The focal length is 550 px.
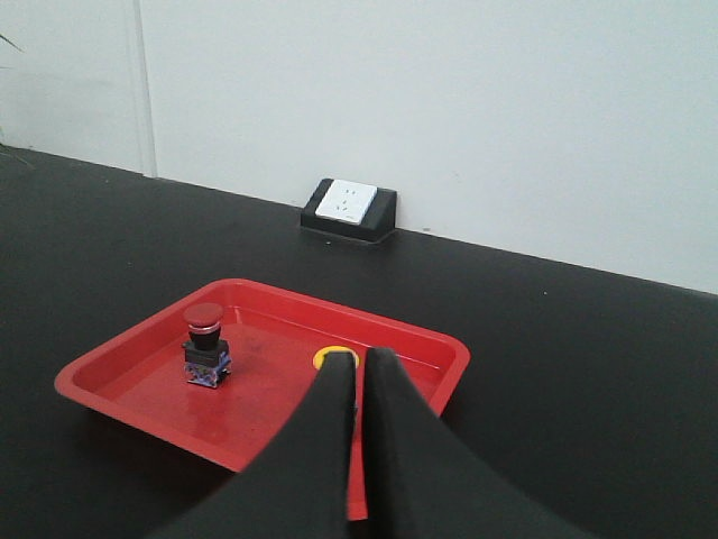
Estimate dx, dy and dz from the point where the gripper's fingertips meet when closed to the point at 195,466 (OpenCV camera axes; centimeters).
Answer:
(-13.2, 14.4, 33.6)

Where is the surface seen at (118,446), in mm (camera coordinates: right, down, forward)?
(-202, 164, 474)

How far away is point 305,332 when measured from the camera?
0.65m

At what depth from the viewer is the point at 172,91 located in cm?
111.6

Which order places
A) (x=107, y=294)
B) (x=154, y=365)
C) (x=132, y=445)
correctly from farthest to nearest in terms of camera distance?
1. (x=107, y=294)
2. (x=154, y=365)
3. (x=132, y=445)

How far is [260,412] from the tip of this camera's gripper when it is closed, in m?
0.42

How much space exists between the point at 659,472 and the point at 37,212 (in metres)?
0.99

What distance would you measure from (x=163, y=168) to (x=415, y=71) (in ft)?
2.01

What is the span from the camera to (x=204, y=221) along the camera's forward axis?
0.97 metres

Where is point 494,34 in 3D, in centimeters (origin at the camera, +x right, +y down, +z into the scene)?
(19.7, -31.5, 81.0)

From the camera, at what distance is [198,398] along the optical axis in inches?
20.86

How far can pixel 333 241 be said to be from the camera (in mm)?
913

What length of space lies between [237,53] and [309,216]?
332mm

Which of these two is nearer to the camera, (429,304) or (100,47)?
(429,304)

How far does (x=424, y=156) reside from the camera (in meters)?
0.93

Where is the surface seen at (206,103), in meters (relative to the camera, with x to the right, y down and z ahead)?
(-0.293, -0.289, 1.089)

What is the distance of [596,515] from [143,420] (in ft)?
1.19

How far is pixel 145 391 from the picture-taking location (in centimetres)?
53.6

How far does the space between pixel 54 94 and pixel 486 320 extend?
111.0 cm

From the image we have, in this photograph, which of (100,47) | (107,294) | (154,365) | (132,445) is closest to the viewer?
(132,445)

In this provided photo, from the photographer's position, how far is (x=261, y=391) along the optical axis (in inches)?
21.38

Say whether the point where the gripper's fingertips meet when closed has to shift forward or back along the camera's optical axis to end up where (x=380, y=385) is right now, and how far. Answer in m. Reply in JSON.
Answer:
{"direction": "back", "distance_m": 0.022}

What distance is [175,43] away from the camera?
42.12 inches

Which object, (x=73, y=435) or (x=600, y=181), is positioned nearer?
(x=73, y=435)

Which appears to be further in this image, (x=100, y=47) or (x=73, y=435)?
(x=100, y=47)

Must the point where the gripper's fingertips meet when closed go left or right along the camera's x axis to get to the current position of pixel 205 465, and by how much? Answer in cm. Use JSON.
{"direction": "left", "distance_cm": 12.3}

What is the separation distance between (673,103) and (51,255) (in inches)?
35.14
